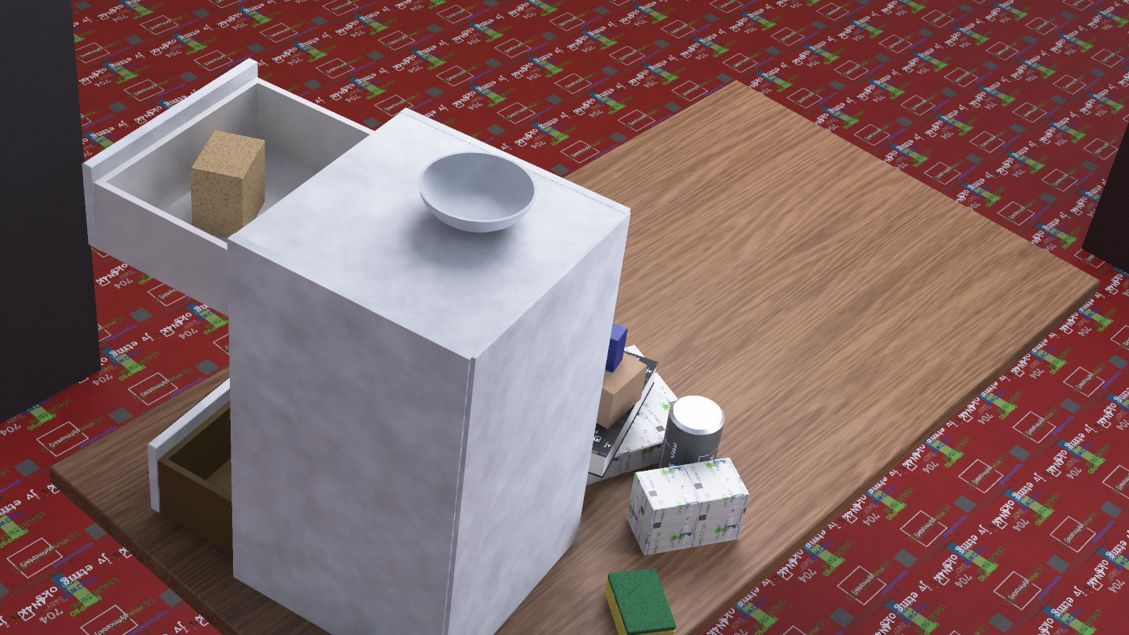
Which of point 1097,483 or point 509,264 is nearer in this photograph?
point 509,264

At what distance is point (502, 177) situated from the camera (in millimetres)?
1767

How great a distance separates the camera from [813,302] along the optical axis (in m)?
2.467

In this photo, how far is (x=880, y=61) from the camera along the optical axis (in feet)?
15.511

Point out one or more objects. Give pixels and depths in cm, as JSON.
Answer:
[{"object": "bowl", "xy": [477, 190], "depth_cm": 176.7}]

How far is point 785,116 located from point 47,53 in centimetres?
123.7

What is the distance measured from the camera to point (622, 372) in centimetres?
211.8

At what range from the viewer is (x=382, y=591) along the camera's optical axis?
72.42 inches

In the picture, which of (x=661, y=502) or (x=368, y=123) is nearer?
(x=661, y=502)

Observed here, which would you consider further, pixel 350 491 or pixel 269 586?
pixel 269 586

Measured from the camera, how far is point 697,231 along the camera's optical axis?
2564 mm

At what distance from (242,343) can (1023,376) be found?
2.427 metres

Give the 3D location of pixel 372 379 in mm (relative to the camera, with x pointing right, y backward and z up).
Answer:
(-180, -1667, -59)

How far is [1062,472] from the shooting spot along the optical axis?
357.9cm

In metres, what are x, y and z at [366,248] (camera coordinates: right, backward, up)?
(-0.188, -1.685, 0.065)

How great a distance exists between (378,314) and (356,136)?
13.59 inches

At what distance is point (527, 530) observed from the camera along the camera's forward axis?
1911 mm

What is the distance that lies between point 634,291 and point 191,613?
111.3 centimetres
